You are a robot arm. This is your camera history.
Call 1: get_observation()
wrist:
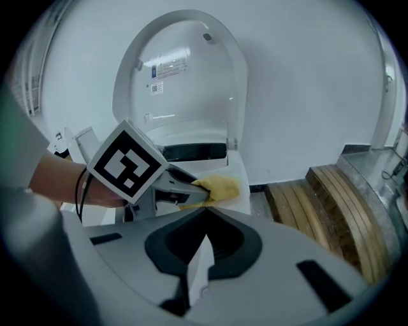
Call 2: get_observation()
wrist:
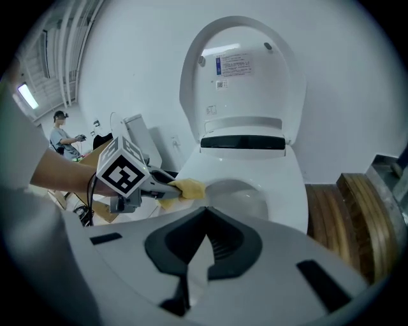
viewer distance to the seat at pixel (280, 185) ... 21cm.
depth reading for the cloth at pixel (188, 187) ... 23cm.
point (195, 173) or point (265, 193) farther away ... Point (195, 173).
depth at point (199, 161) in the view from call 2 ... 35cm.
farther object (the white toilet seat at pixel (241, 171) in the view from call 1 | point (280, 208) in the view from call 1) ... Point (280, 208) in the view from call 1.
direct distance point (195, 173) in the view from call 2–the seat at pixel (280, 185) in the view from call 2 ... 26cm.
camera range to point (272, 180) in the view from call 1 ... 59cm.
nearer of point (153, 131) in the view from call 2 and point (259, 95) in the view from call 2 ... Point (259, 95) in the view from call 2.
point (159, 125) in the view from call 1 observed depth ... 31cm.
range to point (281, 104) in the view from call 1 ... 34cm.
